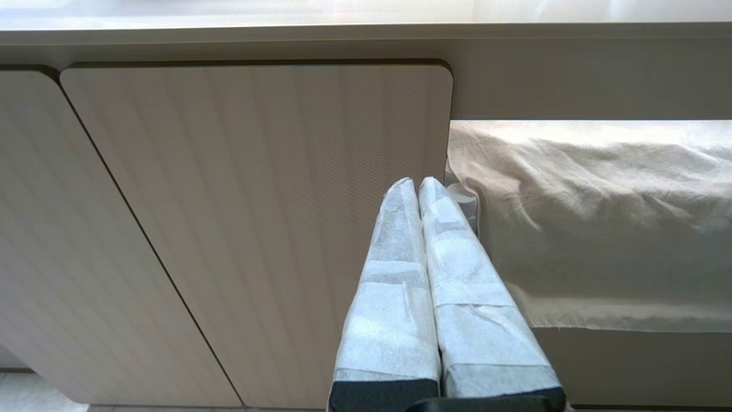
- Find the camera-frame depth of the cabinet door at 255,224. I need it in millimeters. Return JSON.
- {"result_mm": 588}
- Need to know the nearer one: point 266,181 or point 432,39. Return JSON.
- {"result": "point 432,39"}
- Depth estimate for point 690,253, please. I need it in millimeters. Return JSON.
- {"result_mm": 706}
